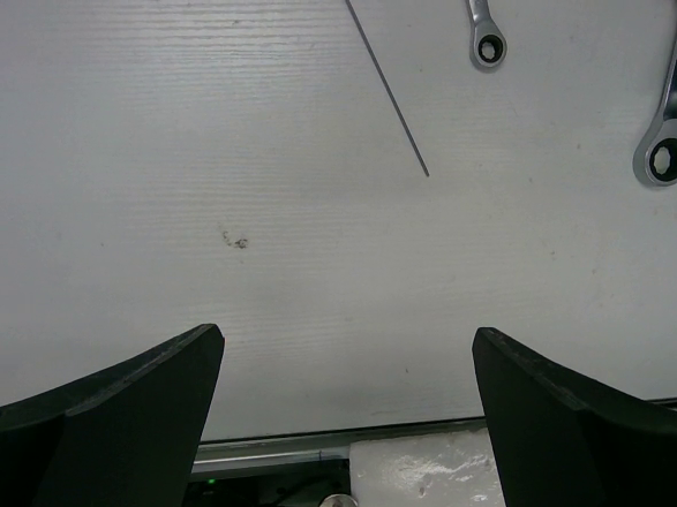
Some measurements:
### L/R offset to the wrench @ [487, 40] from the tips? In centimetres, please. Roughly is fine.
right 8 cm

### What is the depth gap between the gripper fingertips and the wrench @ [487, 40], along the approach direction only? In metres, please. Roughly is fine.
0.21 m

